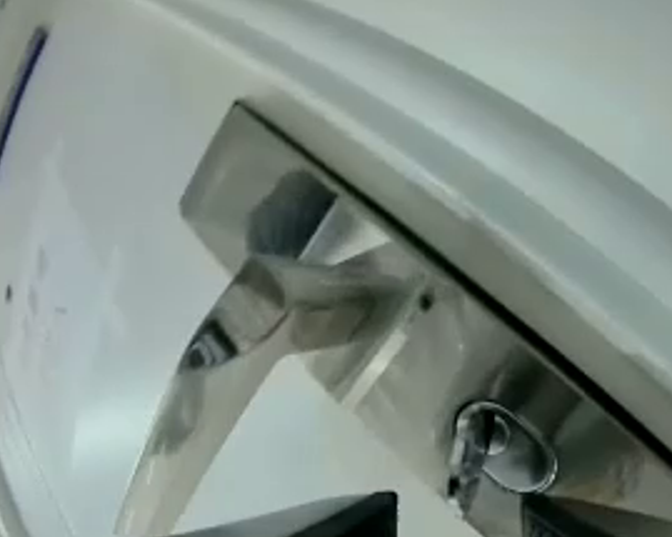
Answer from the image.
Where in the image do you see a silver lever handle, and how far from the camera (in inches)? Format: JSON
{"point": [223, 380], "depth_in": 4.2}

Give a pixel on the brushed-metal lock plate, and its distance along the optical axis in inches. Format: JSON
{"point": [393, 333], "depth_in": 5.3}

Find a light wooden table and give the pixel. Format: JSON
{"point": null}

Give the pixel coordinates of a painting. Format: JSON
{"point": null}

